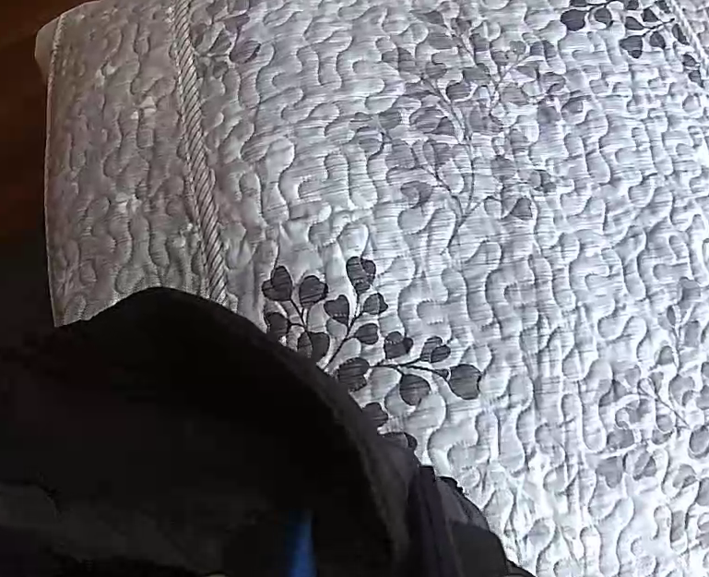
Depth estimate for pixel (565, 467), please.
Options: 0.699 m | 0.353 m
0.353 m

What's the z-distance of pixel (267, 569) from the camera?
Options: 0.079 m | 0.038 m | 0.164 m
0.079 m

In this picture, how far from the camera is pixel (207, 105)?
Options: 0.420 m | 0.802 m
0.420 m

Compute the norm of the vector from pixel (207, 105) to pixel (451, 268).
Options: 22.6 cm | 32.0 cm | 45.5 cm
22.6 cm

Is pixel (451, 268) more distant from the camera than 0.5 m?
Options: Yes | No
No

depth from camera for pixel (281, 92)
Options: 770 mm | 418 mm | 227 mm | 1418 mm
418 mm

